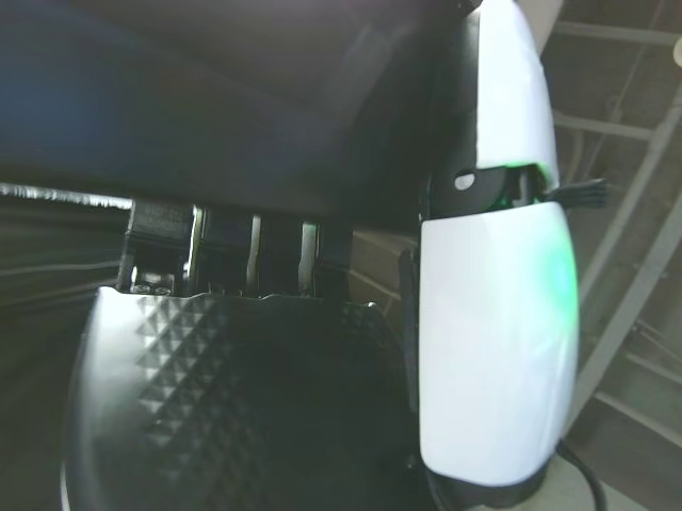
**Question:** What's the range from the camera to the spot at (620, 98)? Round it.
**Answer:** roughly 1.7 meters

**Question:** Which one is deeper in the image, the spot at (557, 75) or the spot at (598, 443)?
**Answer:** the spot at (598, 443)

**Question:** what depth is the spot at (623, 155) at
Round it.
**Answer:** roughly 1.8 meters

